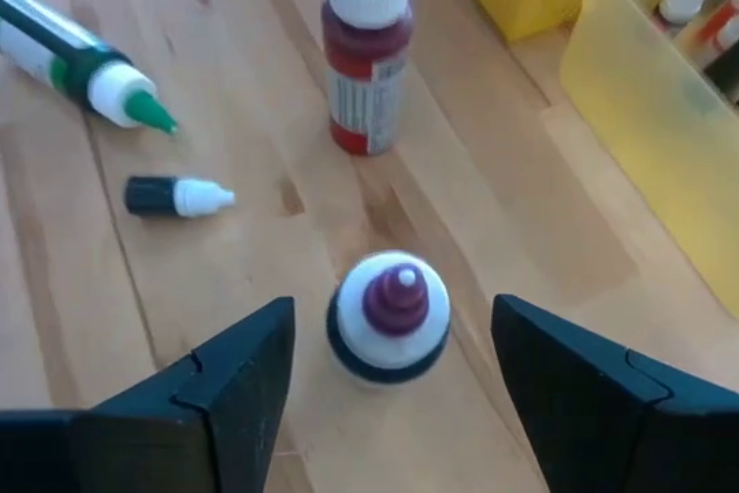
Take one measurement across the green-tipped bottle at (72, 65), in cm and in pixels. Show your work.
Real size: about 3.2 cm
Edges: (57, 90), (92, 34)
Size in pixels = sqrt((92 - 57)^2 + (90 - 34)^2) = 66 px
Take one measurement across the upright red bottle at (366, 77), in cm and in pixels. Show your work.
Real size: about 3.0 cm
Edges: (327, 77), (401, 77)
Size in pixels = 401 - 327 = 74 px
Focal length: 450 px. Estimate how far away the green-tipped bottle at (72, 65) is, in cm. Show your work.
Depth = focal length * real size / size in pixels = 450 * 3.2 / 66 = 21.8 cm
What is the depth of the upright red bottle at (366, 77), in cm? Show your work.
Depth = focal length * real size / size in pixels = 450 * 3.0 / 74 = 18.2 cm
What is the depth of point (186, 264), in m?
0.206
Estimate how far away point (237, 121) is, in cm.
23.2
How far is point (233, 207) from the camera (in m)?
0.216
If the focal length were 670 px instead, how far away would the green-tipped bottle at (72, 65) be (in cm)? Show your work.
Depth = focal length * real size / size in pixels = 670 * 3.2 / 66 = 32.5 cm
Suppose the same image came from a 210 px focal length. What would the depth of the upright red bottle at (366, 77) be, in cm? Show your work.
Depth = focal length * real size / size in pixels = 210 * 3.0 / 74 = 8.5 cm
